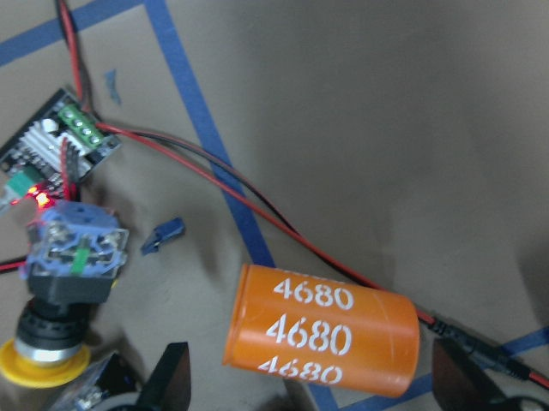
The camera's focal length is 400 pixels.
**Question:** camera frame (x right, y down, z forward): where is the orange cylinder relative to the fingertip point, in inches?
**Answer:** -0.1, -0.3, 0.1

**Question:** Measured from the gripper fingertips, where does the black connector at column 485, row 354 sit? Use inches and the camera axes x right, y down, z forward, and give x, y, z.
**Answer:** 3.8, 0.8, 1.9

